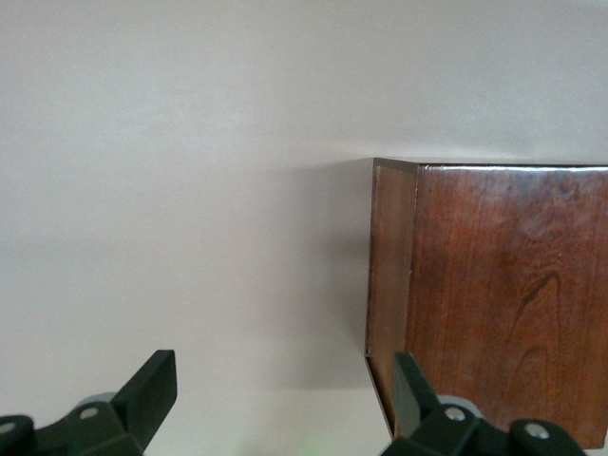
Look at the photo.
Operator: How far ahead of your fingertips is the block located at (488,254), counting only the way the gripper faces? Report lengths in centimeters. Roughly is fine. Return JSON.
Robot: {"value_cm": 23}
Operator: What's the left-right and up-down distance between where the gripper is pointing and the block located at (488,254)? Report lengths in centimeters. Roughly is fine. Return JSON. Use signs: + is right and down.
Robot: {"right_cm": 20, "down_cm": -2}
